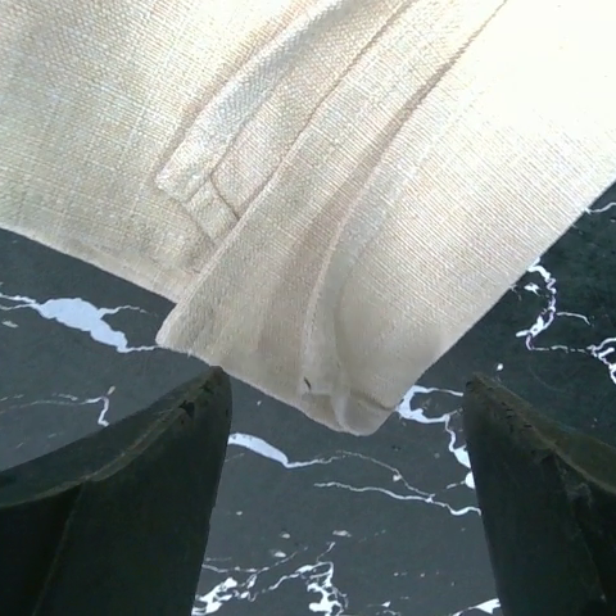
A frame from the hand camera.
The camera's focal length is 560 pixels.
How far forward until the jaws are level with the cloth at (316,161)? Answer in inches.
=> 1.4 inches.
distance left right from fingers to the cloth at (316,161)? Answer in inches.
=> 0.3 inches left.
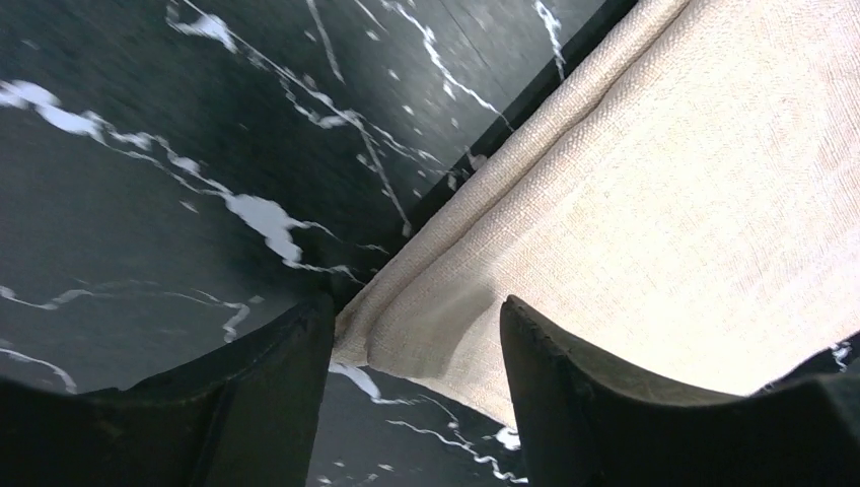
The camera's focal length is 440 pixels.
How far forward until the jaws are level with the cloth at (655,213)? Answer in inches.
=> 1.3 inches.
distance left right from fingers to the cloth at (655,213)? Answer in inches.
=> 3.6 inches right.
